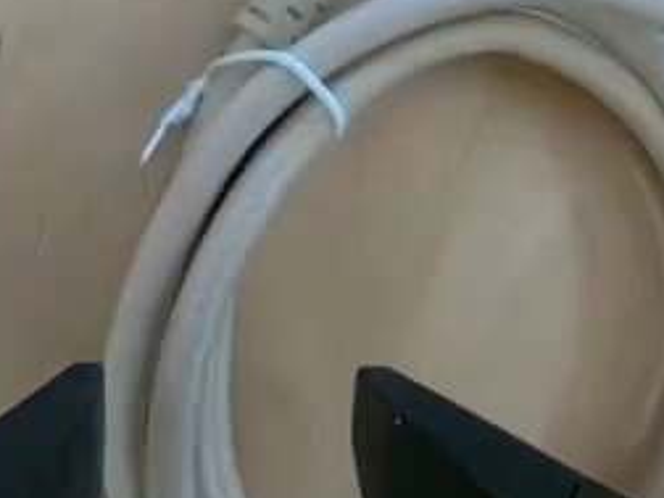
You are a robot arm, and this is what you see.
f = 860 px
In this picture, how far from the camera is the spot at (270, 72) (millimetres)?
131 millimetres
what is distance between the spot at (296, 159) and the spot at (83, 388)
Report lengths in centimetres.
5.5 centimetres
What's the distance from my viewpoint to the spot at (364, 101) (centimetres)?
14.0 centimetres
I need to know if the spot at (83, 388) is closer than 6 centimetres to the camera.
no
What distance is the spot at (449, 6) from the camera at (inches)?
5.5 inches
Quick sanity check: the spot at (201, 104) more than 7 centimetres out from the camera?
yes
